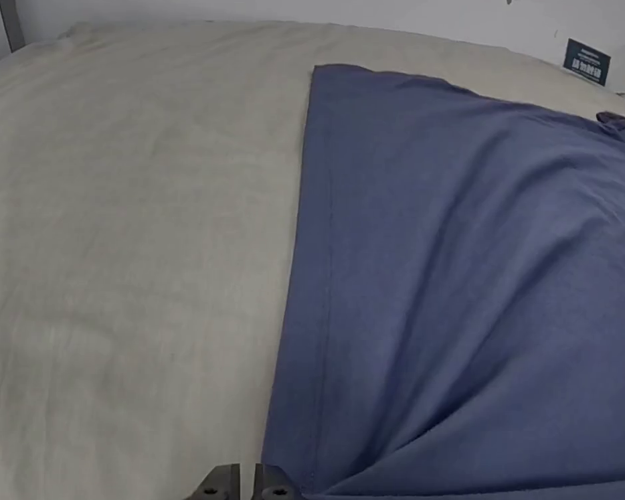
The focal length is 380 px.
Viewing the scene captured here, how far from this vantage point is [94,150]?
0.284 m

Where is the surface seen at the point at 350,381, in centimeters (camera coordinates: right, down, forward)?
(1.7, 5.3, 15.0)

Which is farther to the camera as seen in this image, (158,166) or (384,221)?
(158,166)

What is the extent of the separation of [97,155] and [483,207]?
0.301 metres

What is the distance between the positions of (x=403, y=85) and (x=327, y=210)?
0.908 ft

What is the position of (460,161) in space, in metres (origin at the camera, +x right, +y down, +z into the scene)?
(0.121, -0.074, 0.296)

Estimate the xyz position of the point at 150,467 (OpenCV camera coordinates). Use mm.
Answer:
(-58, 80, 114)

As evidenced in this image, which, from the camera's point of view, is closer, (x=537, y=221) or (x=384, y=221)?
(x=384, y=221)

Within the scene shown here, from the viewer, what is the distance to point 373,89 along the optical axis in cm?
40.4

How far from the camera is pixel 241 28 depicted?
769mm

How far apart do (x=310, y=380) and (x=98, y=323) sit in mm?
105

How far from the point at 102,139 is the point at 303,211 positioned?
0.687ft

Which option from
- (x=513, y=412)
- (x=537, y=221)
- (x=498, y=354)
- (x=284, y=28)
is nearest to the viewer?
(x=513, y=412)

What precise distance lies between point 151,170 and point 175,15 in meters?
1.046

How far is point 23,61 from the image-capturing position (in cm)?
69.1

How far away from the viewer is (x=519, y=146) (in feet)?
1.123

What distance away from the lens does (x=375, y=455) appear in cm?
12.8

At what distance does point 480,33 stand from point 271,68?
0.848 m

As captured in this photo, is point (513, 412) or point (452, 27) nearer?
point (513, 412)

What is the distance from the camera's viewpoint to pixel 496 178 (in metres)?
0.286

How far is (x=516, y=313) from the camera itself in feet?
0.611

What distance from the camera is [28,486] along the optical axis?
0.097m

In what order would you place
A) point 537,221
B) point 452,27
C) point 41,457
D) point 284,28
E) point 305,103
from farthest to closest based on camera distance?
point 452,27, point 284,28, point 305,103, point 537,221, point 41,457
